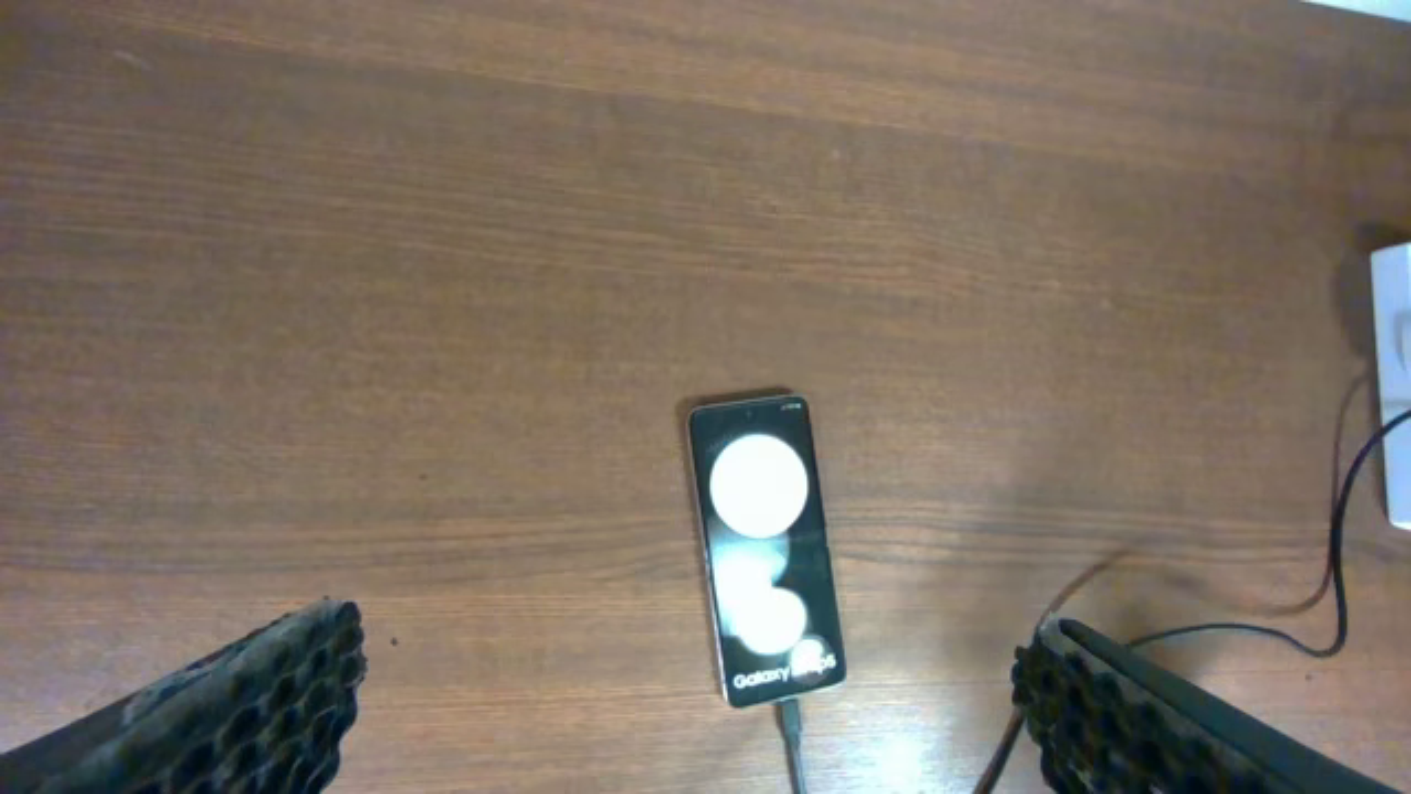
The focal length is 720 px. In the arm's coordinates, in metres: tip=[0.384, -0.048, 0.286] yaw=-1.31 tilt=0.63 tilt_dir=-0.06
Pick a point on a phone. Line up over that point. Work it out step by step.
Phone: pixel (781, 658)
Going straight down, the gripper lands at: (580, 533)
Gap right in the image: about 0.111 m
Gap up in the image: about -0.069 m
Image right, in the arm's axes = (cos(yaw), sin(yaw)) = (cos(-1.31), sin(-1.31)) = (0.258, -0.966)
Image up, in the arm's axes = (-sin(yaw), cos(yaw)) = (0.966, 0.258)
Move = gap right * image right + gap up * image up = 0.111 * (0.258, -0.966) + (-0.069) * (0.966, 0.258) = (-0.038, -0.125) m
Goal = tip + move = (0.384, -0.048) + (-0.038, -0.125) = (0.346, -0.173) m
Distance to move = sqrt((-0.038)^2 + (-0.125)^2) = 0.131 m
Already lined up (within 0.02 m)? 0.131 >= 0.02, so no
